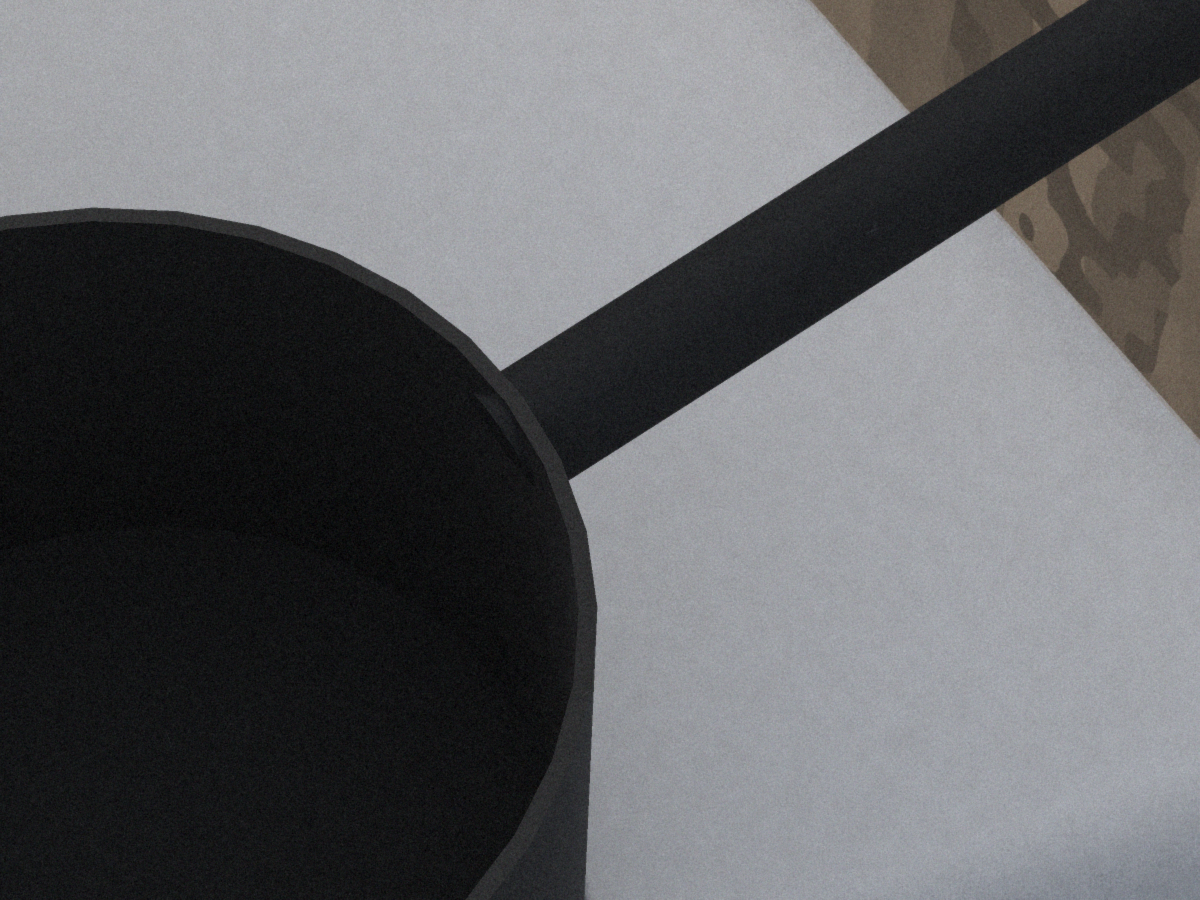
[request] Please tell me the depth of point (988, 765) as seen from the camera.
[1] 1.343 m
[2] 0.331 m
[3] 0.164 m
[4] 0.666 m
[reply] [4] 0.666 m
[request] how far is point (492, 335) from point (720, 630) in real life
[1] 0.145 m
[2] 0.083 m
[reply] [2] 0.083 m
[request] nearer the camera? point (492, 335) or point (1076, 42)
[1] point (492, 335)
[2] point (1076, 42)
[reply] [2] point (1076, 42)
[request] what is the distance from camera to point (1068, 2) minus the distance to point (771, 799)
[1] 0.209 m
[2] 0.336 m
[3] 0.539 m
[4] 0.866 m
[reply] [1] 0.209 m
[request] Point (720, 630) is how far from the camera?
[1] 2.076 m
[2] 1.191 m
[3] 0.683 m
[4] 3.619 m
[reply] [3] 0.683 m
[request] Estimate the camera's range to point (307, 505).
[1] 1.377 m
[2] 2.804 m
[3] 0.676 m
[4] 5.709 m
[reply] [3] 0.676 m
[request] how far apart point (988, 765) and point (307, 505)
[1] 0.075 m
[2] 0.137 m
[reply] [2] 0.137 m
